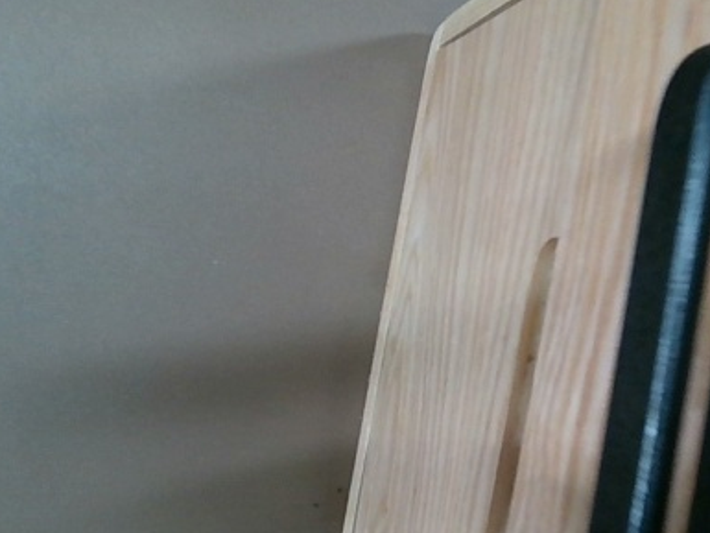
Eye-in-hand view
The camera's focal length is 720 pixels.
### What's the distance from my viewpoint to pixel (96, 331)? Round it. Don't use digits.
Thirty-two centimetres

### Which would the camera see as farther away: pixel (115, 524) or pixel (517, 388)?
Pixel (115, 524)

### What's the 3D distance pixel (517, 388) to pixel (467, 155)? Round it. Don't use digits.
Eleven centimetres

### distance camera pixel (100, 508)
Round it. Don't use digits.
Thirty-two centimetres

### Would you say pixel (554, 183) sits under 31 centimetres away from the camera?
Yes

